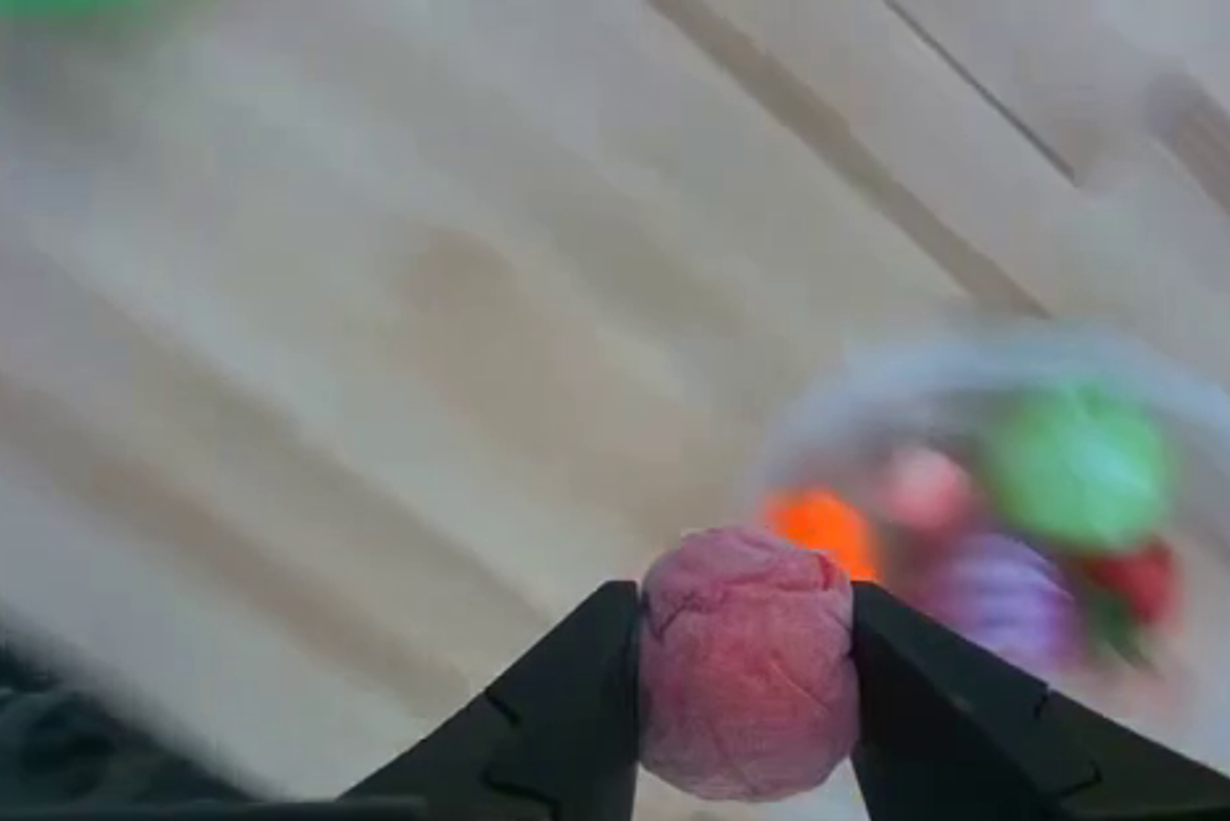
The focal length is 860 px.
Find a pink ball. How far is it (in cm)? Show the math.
Location: (748, 677)
Opposite edges: (748, 529), (748, 798)
Apparent span = 798 − 529 = 269 px
True span ≈ 3.0 cm
Distance = focal length × true span / apparent span = 860 × 3.0 / 269 = 9.6 cm
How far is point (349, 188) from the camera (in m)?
0.278
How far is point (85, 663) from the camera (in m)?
0.337
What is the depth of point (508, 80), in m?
0.265
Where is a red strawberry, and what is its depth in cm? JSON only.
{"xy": [1141, 571], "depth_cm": 26.7}
